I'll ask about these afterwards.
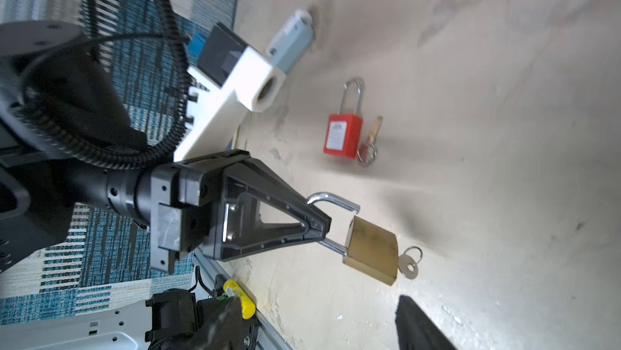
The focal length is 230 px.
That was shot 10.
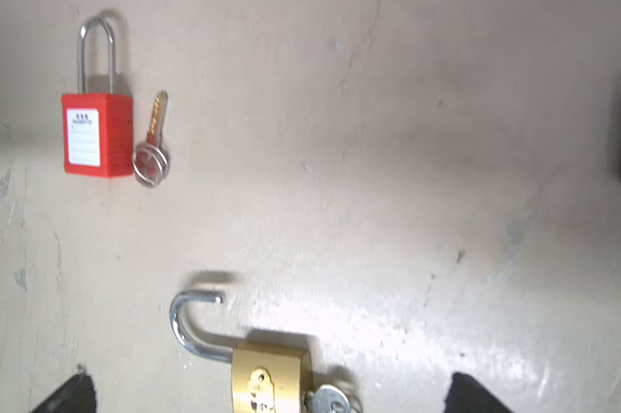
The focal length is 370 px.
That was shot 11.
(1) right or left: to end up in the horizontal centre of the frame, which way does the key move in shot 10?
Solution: Left.
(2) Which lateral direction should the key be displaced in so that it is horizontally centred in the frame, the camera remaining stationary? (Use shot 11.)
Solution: Right.
